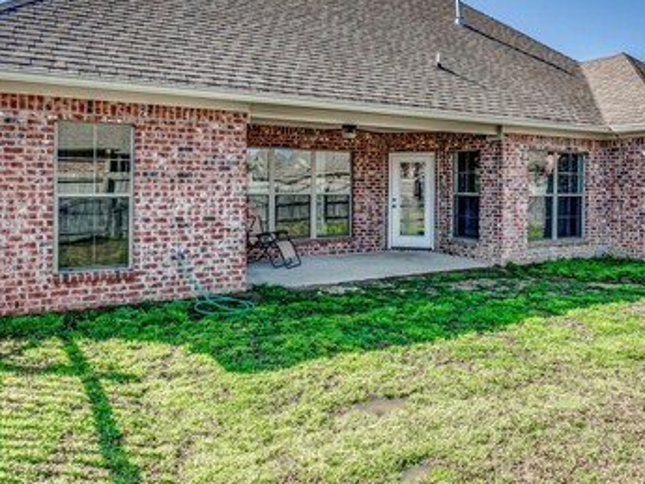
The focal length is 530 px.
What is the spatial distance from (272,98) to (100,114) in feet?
7.76

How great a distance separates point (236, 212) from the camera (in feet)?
26.3

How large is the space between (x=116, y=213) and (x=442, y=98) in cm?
611

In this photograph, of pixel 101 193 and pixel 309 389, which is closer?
pixel 309 389

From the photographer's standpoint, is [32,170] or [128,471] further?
[32,170]

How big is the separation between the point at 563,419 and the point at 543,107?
28.9 feet

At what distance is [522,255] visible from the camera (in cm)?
1105

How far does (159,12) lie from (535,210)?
8525 mm

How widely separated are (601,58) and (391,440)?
14167 mm

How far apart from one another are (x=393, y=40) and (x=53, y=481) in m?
10.3

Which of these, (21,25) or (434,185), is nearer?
(21,25)

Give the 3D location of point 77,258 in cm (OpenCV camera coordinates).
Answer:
(-324, 19, 726)

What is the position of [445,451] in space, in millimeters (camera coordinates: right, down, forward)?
(802, 1328, 3524)

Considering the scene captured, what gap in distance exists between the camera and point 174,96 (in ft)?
23.7

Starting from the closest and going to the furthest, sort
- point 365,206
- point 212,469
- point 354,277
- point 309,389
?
point 212,469, point 309,389, point 354,277, point 365,206

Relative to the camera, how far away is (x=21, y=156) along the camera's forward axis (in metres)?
6.68

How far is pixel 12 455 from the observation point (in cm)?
353

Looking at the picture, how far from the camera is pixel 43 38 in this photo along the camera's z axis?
7072mm

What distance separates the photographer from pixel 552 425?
3.87 meters

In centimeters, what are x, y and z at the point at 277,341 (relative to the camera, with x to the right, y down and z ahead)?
(-47, 105, 590)

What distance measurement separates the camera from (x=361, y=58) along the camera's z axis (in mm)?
9944

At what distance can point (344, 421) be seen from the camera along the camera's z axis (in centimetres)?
399

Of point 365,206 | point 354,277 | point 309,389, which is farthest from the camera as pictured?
point 365,206
